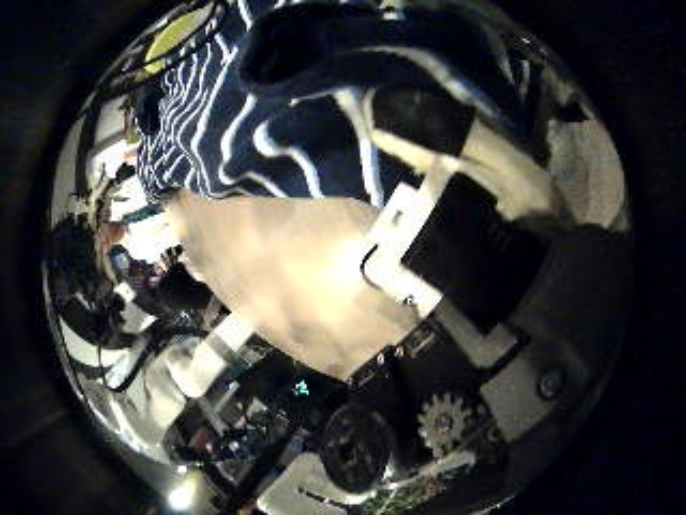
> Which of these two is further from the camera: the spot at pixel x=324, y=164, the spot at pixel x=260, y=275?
The spot at pixel x=260, y=275
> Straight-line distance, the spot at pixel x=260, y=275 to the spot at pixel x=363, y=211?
144 mm
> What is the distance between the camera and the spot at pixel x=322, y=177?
83 mm
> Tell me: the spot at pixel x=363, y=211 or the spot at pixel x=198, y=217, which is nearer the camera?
The spot at pixel x=363, y=211
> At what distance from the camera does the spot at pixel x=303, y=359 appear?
286 mm
